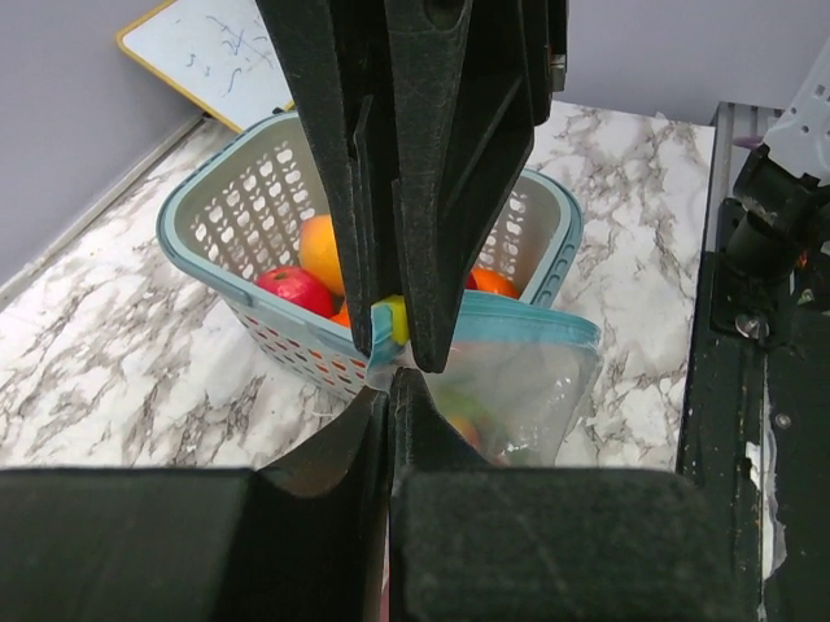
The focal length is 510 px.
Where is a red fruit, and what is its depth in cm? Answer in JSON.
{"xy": [292, 284], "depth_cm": 45.2}
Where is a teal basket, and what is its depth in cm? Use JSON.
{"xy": [228, 223], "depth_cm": 43.6}
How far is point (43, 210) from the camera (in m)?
0.614
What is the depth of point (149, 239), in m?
0.617
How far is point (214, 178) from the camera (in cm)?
40.8
